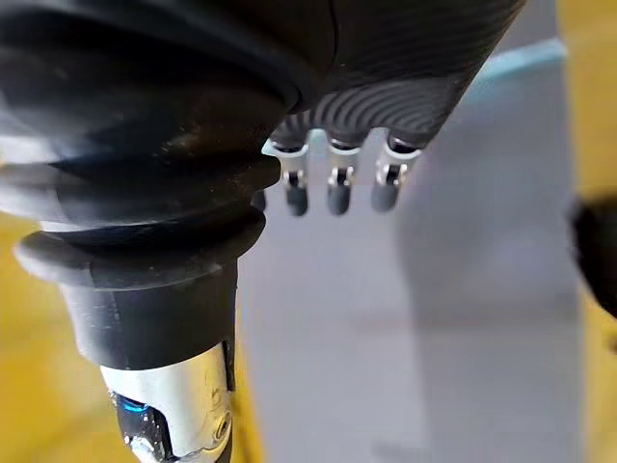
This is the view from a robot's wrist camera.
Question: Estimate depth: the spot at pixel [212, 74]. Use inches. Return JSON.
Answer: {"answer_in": 2.1}

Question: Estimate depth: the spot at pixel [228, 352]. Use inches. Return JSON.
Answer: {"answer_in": 3.4}

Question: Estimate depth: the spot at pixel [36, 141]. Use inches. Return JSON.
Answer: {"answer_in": 1.9}

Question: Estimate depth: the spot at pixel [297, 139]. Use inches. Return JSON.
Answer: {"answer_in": 5.2}

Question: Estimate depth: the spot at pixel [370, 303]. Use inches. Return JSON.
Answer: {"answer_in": 27.3}

